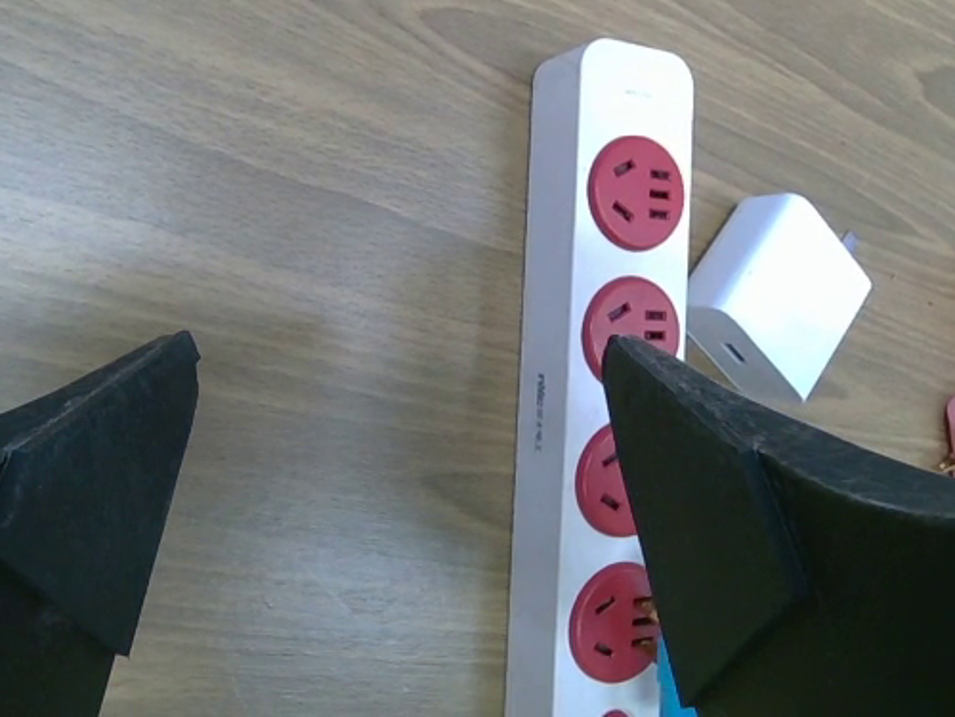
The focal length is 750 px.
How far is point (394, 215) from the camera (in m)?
0.236
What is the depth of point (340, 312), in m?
0.228
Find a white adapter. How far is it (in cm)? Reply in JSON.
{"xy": [778, 297], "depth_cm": 25.8}
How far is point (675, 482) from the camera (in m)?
0.111
